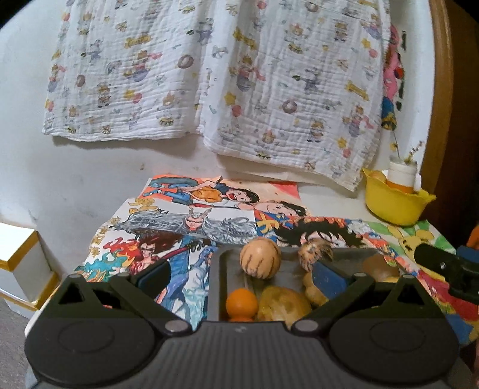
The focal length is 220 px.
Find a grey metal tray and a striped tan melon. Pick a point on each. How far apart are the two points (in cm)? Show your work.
Grey metal tray: at (227, 274), depth ≈ 27.5 cm
Striped tan melon: at (260, 258), depth ≈ 25.7 cm
Offset in the image plane ≈ 4.8 cm
Depth offset = 27.5 − 25.7 = 1.8 cm
Distance = √(offset in the image plane² + depth offset²) = √(4.8² + 1.8²) = 5.1 cm
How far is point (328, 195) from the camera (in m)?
0.59
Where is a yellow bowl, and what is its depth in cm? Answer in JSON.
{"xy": [393, 206], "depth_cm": 43.8}
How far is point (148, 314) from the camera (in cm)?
6.3
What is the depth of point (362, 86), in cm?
44.1
